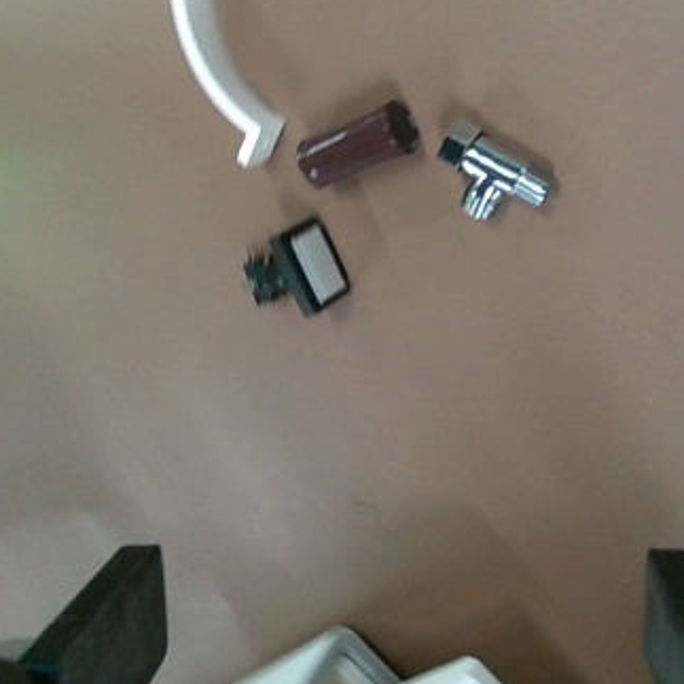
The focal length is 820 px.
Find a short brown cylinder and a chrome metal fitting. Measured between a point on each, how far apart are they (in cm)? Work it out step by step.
Short brown cylinder: pixel (386, 136), depth ≈ 41.6 cm
Chrome metal fitting: pixel (498, 170), depth ≈ 40.8 cm
Offset across the image ≈ 5.9 cm
Depth offset = 41.6 − 40.8 = 0.8 cm
Straight-line distance = √(offset across the image² + depth offset²) = √(5.9² + 0.8²) = 6.0 cm
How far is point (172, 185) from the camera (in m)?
0.513
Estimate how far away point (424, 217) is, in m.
0.454
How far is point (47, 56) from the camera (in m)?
0.511
